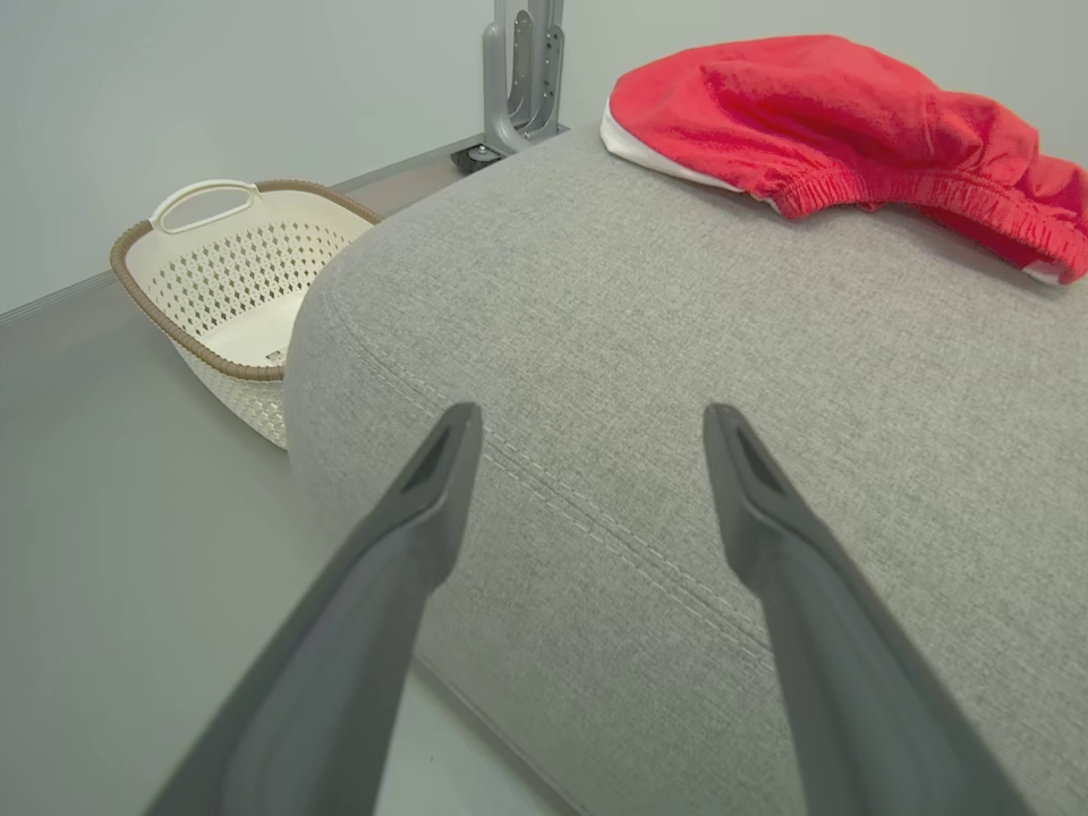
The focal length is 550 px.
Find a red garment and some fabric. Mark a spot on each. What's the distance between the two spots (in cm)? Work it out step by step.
Red garment: at (798, 117), depth ≈ 28.6 cm
Fabric: at (1030, 434), depth ≈ 20.3 cm
Gap across the image ≈ 16.9 cm
Depth gap = 28.6 - 20.3 = 8.3 cm
Distance = √(gap across the image² + depth gap²) = √(16.9² + 8.3²) = 18.8 cm
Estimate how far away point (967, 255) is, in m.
0.274
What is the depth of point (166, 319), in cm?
46.1
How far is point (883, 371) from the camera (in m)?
0.219
